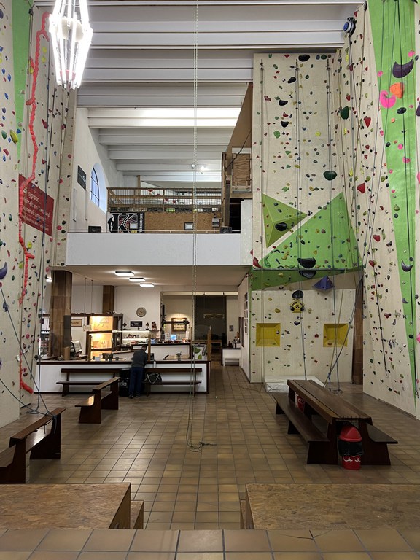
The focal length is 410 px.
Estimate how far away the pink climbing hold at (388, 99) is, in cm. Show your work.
Endpoints: (386, 90), (386, 109)
Actual size ≈ 29.1 cm
Apparent size = 109 - 90 = 19 px
Distance = focal length · actual size / apparent size = 410 · 29.1 / 19 = 627.9 cm
